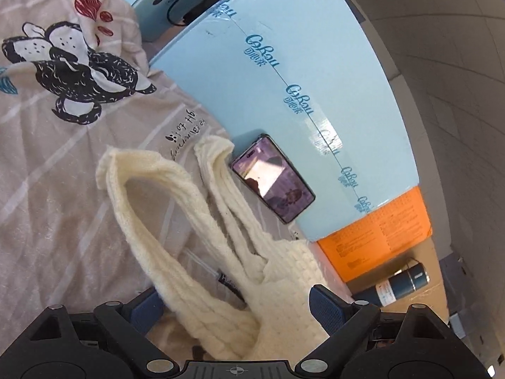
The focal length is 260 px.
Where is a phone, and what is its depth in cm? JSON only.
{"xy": [263, 167], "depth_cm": 36.5}
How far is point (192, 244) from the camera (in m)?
0.185
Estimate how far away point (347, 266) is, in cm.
62.4
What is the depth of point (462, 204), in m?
3.336
